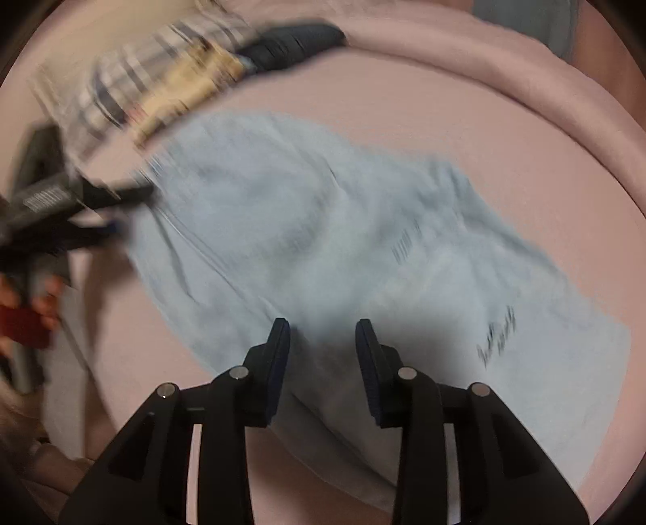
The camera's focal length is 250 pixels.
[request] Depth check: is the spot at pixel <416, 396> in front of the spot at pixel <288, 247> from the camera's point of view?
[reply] Yes.
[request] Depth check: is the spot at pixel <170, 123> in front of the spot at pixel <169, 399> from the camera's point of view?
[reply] No.
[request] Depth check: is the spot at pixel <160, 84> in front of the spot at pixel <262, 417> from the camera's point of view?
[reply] No.
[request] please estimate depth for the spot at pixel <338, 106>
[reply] 28.8cm.
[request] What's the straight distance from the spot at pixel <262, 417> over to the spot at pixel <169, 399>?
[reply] 3.3cm.
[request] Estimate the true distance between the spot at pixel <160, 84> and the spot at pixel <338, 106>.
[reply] 39.1cm.
